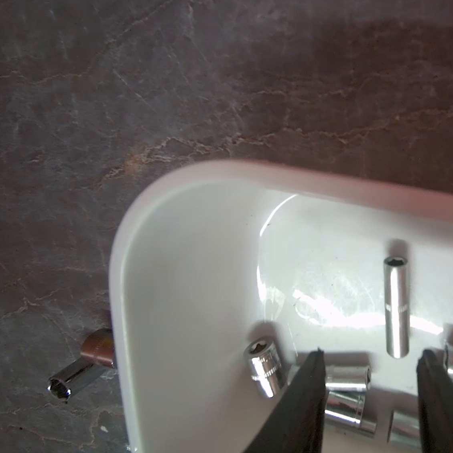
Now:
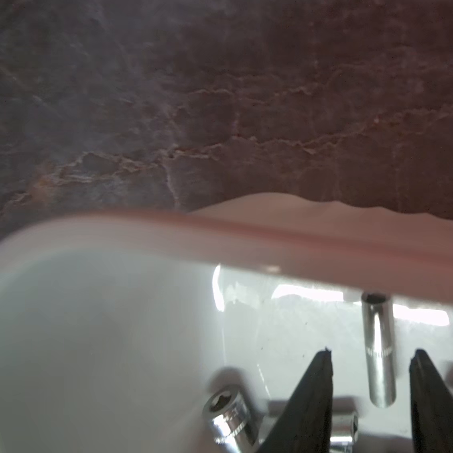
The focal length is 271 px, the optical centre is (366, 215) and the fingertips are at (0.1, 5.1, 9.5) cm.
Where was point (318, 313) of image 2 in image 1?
[343, 275]
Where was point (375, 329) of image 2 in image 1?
[391, 288]
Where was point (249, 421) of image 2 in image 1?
[279, 368]
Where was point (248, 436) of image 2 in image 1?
[278, 380]
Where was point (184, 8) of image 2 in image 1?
[255, 29]
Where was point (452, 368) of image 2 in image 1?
out of view
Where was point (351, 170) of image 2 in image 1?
[375, 157]
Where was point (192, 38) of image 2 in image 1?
[259, 52]
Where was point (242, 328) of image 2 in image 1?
[279, 287]
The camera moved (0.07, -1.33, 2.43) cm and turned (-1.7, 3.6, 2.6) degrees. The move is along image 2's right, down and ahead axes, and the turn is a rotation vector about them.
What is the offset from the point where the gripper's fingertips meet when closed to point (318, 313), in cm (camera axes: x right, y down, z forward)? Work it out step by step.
Same point in image 1: (343, 275)
Lens distortion: small
With the camera's turn undone = (343, 275) rotated by (1.7, -3.6, -2.6) degrees = (329, 268)
Parallax in y = 268 - 313 = -45 px
Pixels from centre = 268 - 215 = 53 px
Depth = (focal length * move down - pixels from centre * move ahead) / parallax = (271 * (-1.33) - 53 * 2.43) / (-45) = (-360.43 - 128.79) / (-45) = -489.22 / (-45) = 10.9 cm
Right of the camera ~ -2.0 cm
Down from the camera ~ 3.7 cm
From the fingertips = (right, down, depth) - fingertips = (-2.0, 3.7, 10.9) - (0.1, 5.1, 9.5) = (-2.1, -1.4, 1.4) cm
Is that point where the fingertips would close? no
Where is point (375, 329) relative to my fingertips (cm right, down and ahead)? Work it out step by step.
Same point in image 1: (391, 288)
Lens distortion: small
With the camera's turn undone = (391, 288) rotated by (1.7, -3.6, -2.6) degrees = (377, 278)
Parallax in y = 278 - 329 = -51 px
Pixels from centre = 278 - 215 = 63 px
Depth = (focal length * move down - pixels from centre * move ahead) / parallax = (271 * (-1.33) - 63 * 2.43) / (-51) = (-360.43 - 153.09) / (-51) = -513.52 / (-51) = 10.1 cm
Right of the camera ~ 0.3 cm
Down from the camera ~ 4.0 cm
From the fingertips = (right, down, depth) - fingertips = (0.3, 4.0, 10.1) - (0.1, 5.1, 9.5) = (0.2, -1.1, 0.6) cm
Is that point where the fingertips would close? maybe
